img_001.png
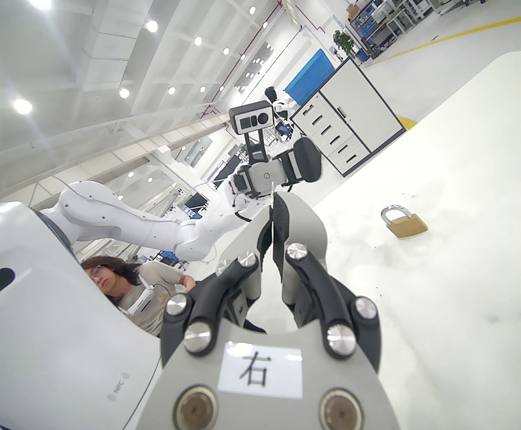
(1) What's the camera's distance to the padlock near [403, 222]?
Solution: 28 centimetres
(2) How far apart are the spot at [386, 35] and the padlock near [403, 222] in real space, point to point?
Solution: 617 centimetres
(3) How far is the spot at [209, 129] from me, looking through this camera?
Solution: 590 centimetres
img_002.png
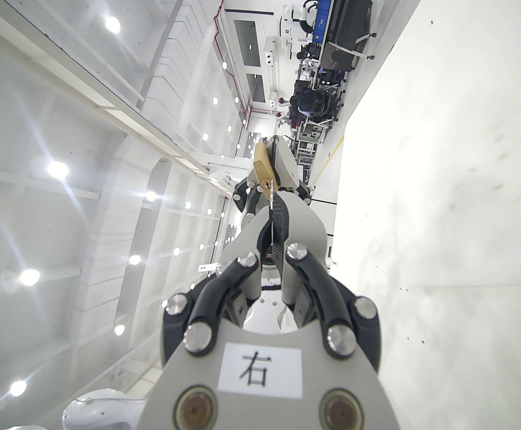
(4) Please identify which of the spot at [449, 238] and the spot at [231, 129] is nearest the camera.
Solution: the spot at [449, 238]
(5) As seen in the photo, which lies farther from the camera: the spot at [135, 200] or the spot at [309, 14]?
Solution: the spot at [135, 200]
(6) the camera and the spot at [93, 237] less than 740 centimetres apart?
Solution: yes
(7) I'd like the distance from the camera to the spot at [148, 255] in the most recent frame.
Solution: 405 centimetres
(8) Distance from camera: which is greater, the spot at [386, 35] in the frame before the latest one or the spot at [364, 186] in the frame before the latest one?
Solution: the spot at [386, 35] in the frame before the latest one
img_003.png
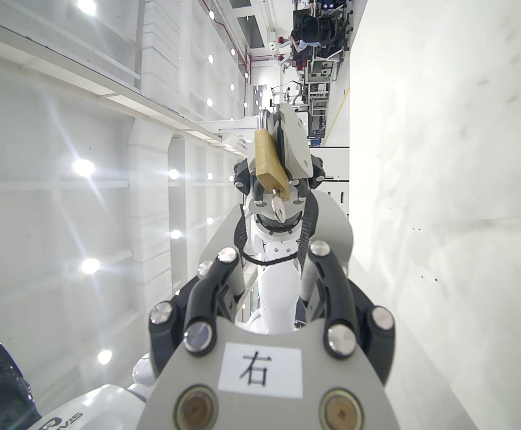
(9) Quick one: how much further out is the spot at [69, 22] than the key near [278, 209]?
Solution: 223 centimetres
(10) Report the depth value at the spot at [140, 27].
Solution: 333 centimetres
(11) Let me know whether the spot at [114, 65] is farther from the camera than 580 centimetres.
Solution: no
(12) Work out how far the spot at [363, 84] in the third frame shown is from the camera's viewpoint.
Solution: 43 centimetres
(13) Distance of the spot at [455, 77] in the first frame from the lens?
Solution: 161 centimetres
